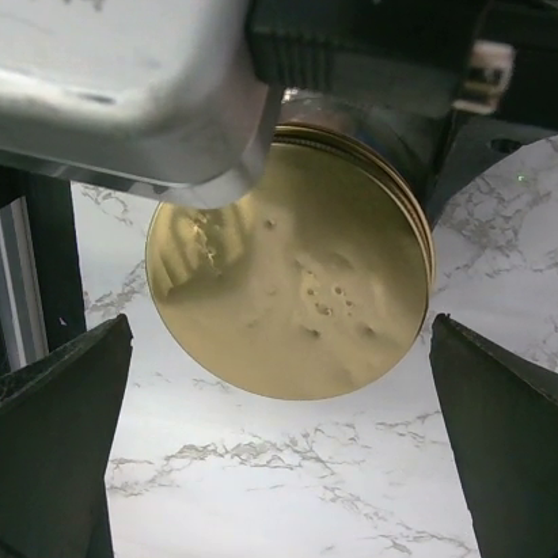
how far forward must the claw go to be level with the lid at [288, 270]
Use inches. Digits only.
0.5
